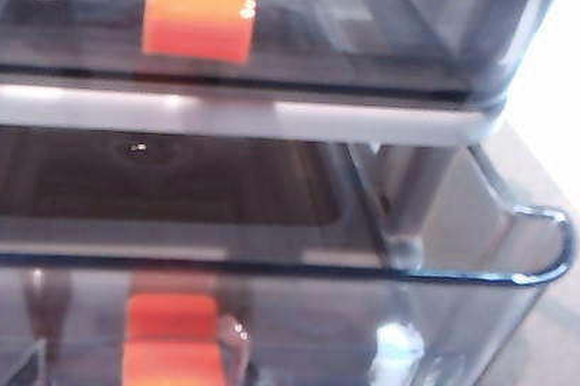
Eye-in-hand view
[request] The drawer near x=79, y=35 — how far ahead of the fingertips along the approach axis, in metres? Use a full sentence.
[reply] Moving straight along its axis, the tool tip reaches the level of the drawer near x=79, y=35 after 0.032 metres.
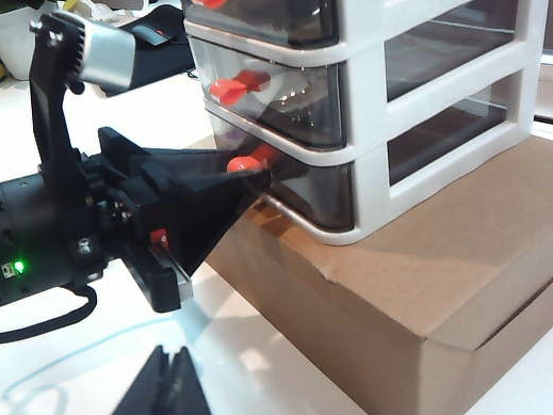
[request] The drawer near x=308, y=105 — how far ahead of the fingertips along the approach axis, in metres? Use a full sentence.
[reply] Moving straight along its axis, the tool tip reaches the level of the drawer near x=308, y=105 after 0.149 metres.
